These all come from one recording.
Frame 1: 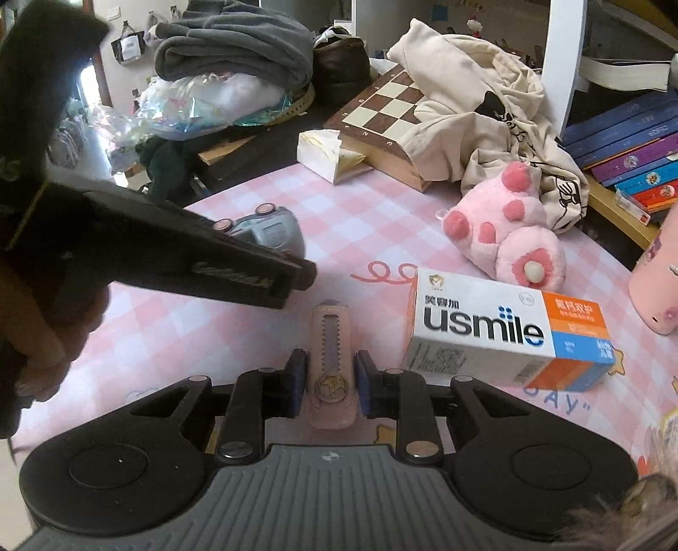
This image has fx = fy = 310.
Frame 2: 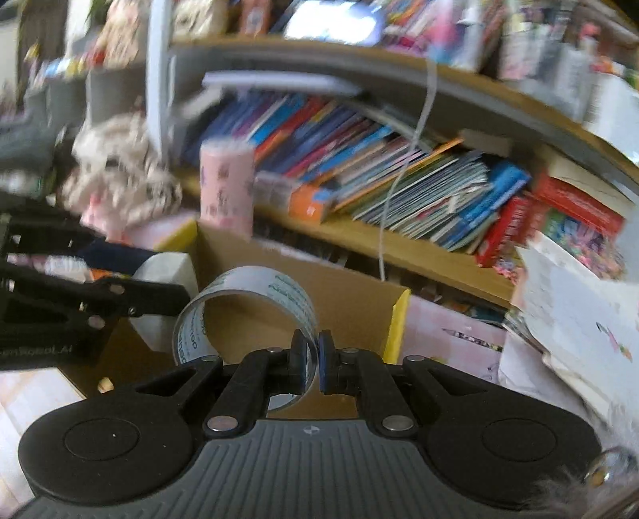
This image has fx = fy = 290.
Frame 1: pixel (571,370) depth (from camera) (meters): 0.147
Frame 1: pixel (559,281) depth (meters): 0.177
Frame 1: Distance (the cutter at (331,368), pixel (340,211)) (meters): 0.200
